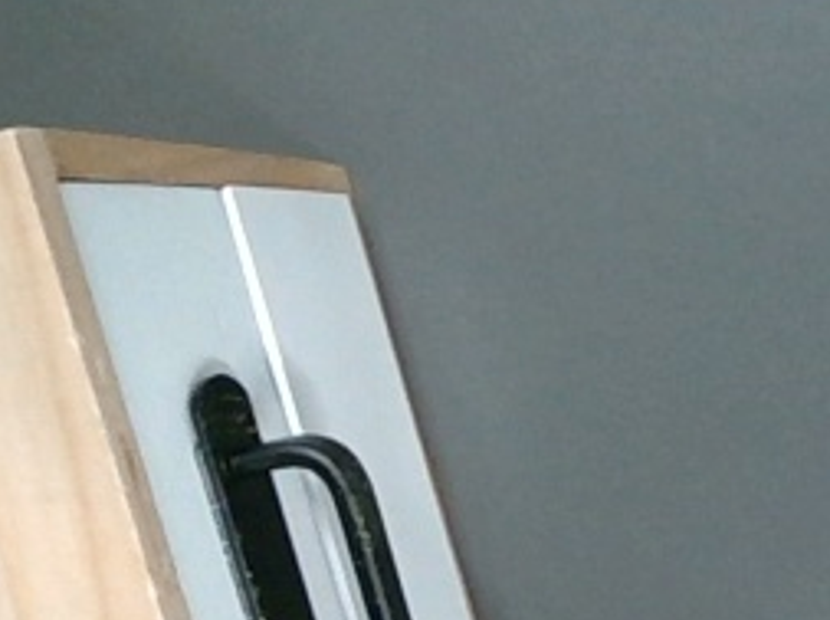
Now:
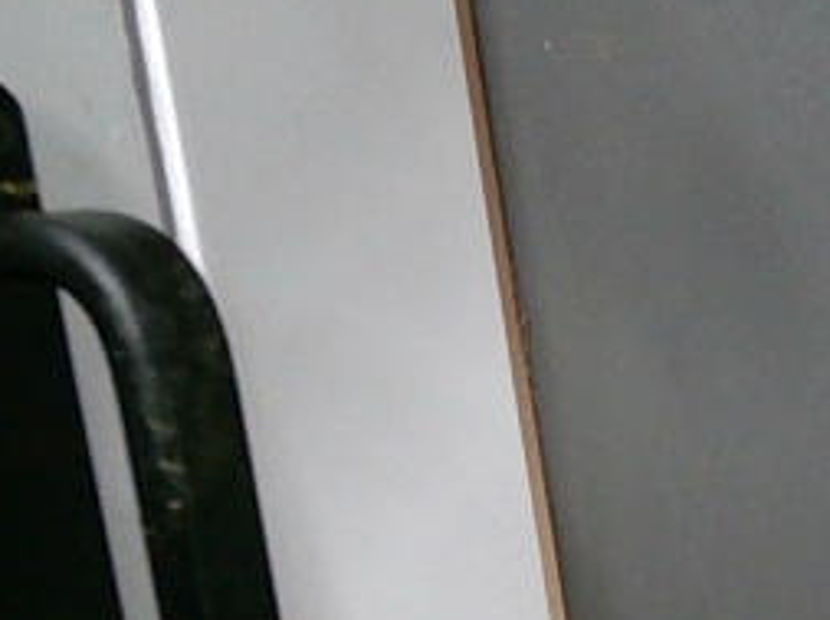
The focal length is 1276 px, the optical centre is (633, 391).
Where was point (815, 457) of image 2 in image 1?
[616, 509]
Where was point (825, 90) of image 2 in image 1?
[591, 304]
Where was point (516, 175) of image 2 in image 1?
[418, 370]
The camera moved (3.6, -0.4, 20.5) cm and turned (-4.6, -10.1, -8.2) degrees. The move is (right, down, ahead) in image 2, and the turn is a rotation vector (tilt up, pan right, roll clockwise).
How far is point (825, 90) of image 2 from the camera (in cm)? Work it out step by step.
Same point in image 1: (591, 304)
Lens distortion: small
With the camera's turn undone = (591, 304) rotated by (4.6, 10.1, 8.2) degrees = (838, 210)
Shift in y = 210 - 90 = 120 px
Pixels from centre = 210 - 391 = -181 px
Depth = (focal length · move down - pixels from centre · move ahead) / shift = (1276 · (-0.4) - (-181) · 20.5) / 120 = (-510.4 - (-3710.5)) / 120 = 3200.1 / 120 = 26.7 cm
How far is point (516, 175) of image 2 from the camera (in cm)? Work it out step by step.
Same point in image 1: (418, 370)
Lens distortion: small
With the camera's turn undone = (418, 370) rotated by (4.6, 10.1, 8.2) degrees = (656, 254)
Shift in x = 656 - 516 = 140 px
Pixels from centre = 656 - 633 = 23 px
Depth = (focal length · move right - pixels from centre · move ahead) / shift = (1276 · 3.6 - 23 · 20.5) / 140 = (4593.6 - 471.5) / 140 = 4122.1 / 140 = 29.4 cm
